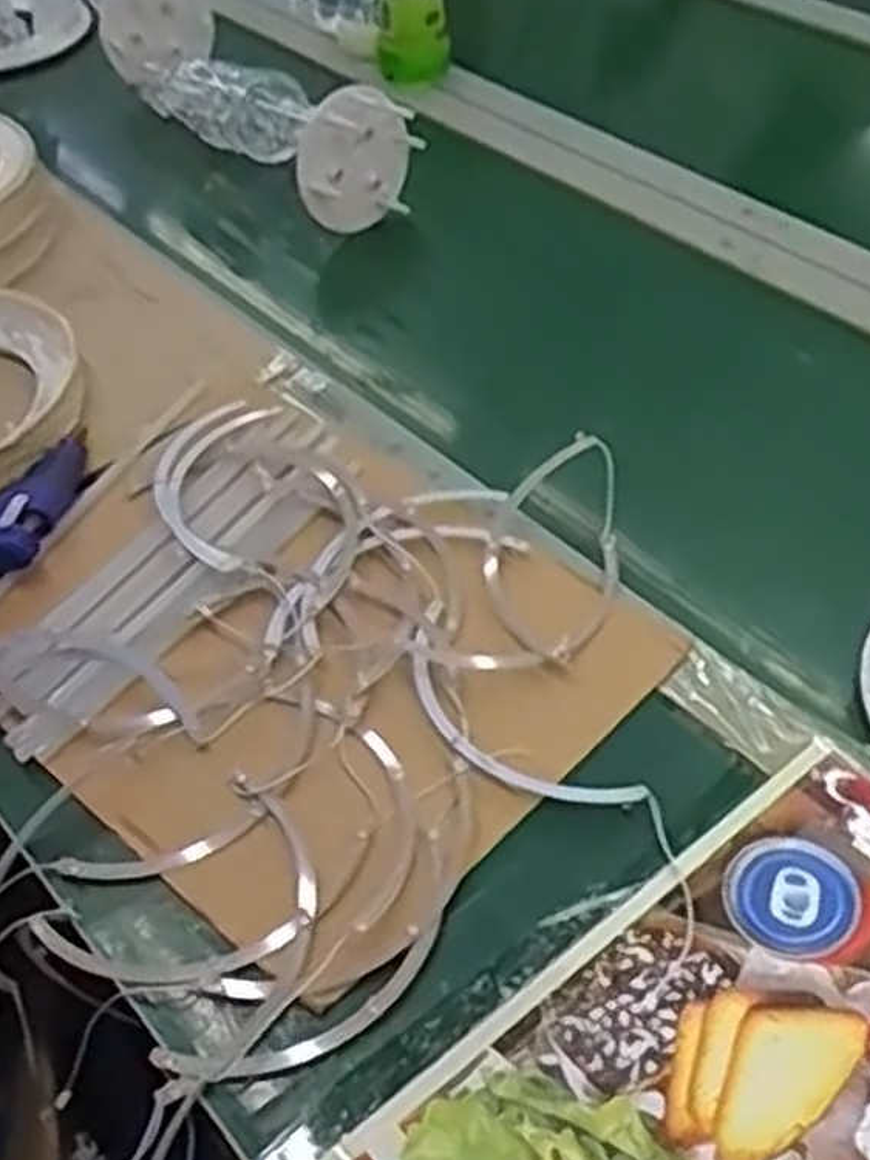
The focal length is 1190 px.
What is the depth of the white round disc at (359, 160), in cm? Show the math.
Opposite edges: (356, 84), (356, 233)
Physical size ≈ 11.5 cm
Apparent size = 233 − 84 = 149 px
Depth = focal length × physical size ÷ apparent size = 1190 × 11.5 ÷ 149 = 91.8 cm
